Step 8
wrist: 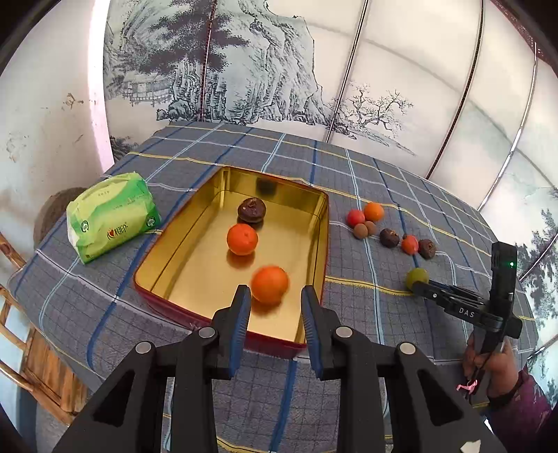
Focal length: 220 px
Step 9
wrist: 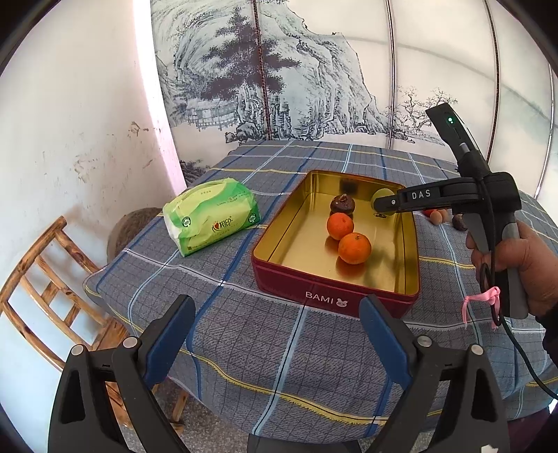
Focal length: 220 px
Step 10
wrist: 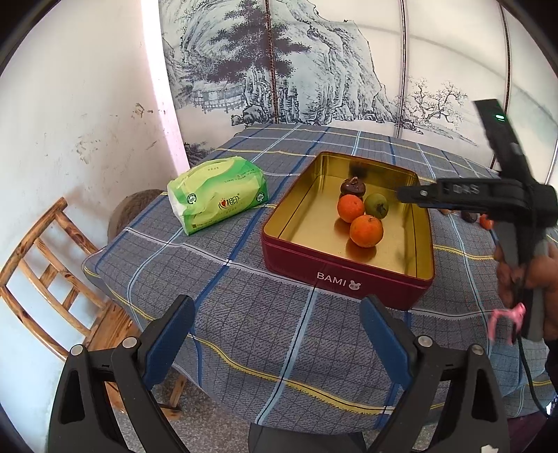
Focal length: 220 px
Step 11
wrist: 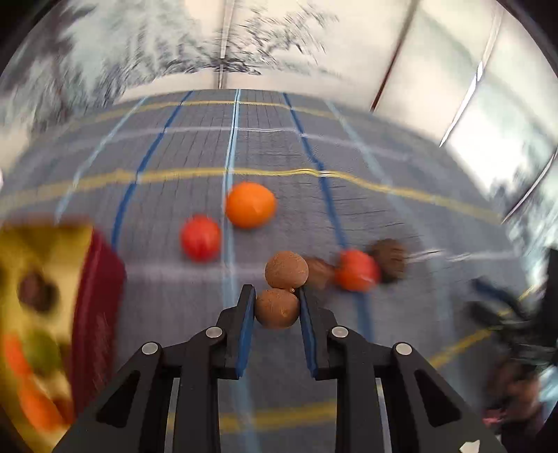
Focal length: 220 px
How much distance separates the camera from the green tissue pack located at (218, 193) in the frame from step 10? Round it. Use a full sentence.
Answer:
The green tissue pack located at (218, 193) in the frame from step 10 sits 0.28m from the camera.
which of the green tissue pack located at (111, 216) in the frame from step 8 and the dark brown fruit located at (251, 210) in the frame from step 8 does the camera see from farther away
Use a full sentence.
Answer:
Comparing the dark brown fruit located at (251, 210) in the frame from step 8 and the green tissue pack located at (111, 216) in the frame from step 8, the more distant object is the dark brown fruit.
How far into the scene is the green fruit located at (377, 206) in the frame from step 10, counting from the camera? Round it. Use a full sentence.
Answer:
In camera coordinates, the green fruit located at (377, 206) in the frame from step 10 has a depth of 0.26m.
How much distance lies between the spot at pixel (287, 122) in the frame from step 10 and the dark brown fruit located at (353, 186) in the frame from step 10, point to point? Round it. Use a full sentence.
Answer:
A straight line from the spot at pixel (287, 122) in the frame from step 10 to the dark brown fruit located at (353, 186) in the frame from step 10 would be 0.62m long.
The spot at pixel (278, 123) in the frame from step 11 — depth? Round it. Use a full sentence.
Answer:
The distance from the camera to the spot at pixel (278, 123) in the frame from step 11 is 0.30m.
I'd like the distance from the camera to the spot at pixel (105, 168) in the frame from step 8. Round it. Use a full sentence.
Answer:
The spot at pixel (105, 168) in the frame from step 8 is at a depth of 0.81m.
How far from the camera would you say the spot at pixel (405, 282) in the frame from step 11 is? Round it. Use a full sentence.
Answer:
The spot at pixel (405, 282) in the frame from step 11 sits 0.17m from the camera.
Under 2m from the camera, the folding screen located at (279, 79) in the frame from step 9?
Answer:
yes
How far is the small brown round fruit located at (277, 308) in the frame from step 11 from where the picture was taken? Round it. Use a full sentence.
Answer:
The camera sees the small brown round fruit located at (277, 308) in the frame from step 11 at a depth of 0.10m.
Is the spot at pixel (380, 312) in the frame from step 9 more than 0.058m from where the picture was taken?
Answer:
yes
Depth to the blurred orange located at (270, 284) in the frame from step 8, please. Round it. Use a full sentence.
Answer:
Measured from the camera, the blurred orange located at (270, 284) in the frame from step 8 is 0.21m away.
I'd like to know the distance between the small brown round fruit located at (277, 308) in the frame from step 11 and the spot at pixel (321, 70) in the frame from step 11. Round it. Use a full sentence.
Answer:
The distance separating the small brown round fruit located at (277, 308) in the frame from step 11 and the spot at pixel (321, 70) in the frame from step 11 is roughly 0.65m.
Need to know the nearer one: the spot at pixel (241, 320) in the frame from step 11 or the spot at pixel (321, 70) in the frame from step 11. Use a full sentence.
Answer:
In the comparison between the spot at pixel (241, 320) in the frame from step 11 and the spot at pixel (321, 70) in the frame from step 11, the closer to the camera is the spot at pixel (241, 320) in the frame from step 11.
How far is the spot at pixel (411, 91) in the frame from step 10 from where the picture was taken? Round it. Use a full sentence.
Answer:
The camera is separated from the spot at pixel (411, 91) in the frame from step 10 by 0.55m.
